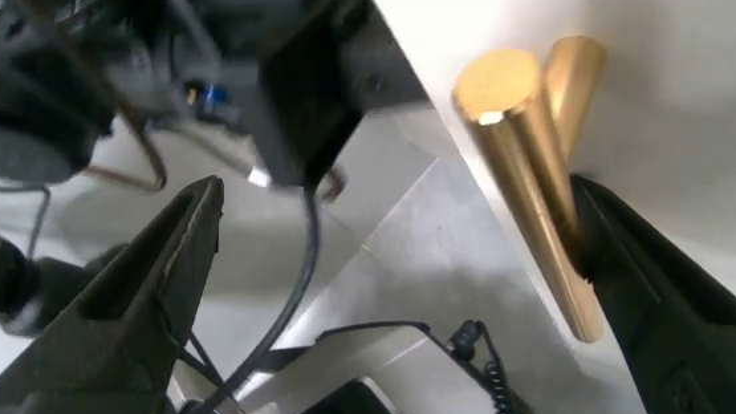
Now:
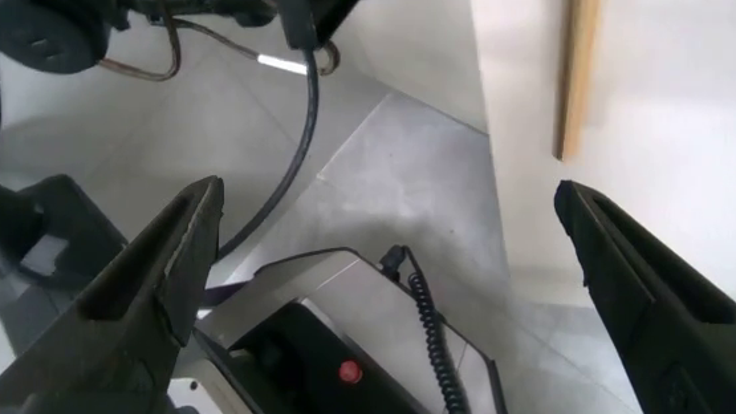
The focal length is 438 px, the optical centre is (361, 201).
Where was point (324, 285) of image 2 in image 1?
[389, 365]
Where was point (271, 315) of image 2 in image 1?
[331, 392]
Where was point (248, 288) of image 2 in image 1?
[309, 355]
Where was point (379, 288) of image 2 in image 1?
[450, 374]
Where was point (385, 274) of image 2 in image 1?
[455, 356]
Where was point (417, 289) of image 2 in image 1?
[492, 379]
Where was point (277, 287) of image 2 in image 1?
[340, 360]
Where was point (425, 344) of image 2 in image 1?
out of view
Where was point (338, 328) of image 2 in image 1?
out of view
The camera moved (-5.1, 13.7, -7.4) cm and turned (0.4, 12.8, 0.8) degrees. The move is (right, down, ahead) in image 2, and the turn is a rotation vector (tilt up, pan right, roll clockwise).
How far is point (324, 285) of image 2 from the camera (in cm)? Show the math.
In image 1: (389, 365)
Lens distortion: small
Without the rotation = (389, 365) rotated by (-0.4, -12.8, -0.8) degrees = (293, 370)
Parallax in y = 370 − 285 = 85 px
Pixels from centre = 370 − 201 = 169 px
Depth = (focal length × move down − pixels from centre × move ahead) / parallax = (438 × 13.7 − 169 × (-7.4)) / 85 = (6000.6 − (-1250.6)) / 85 = 7251.2 / 85 = 85.3 cm
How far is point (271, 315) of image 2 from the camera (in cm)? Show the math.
In image 1: (331, 392)
Lens distortion: small
Without the rotation = (331, 392) rotated by (-0.4, -12.8, -0.8) degrees = (232, 405)
Parallax in y = 405 − 315 = 90 px
Pixels from centre = 405 − 201 = 204 px
Depth = (focal length × move down − pixels from centre × move ahead) / parallax = (438 × 13.7 − 204 × (-7.4)) / 90 = (6000.6 − (-1509.6)) / 90 = 7510.2 / 90 = 83.4 cm
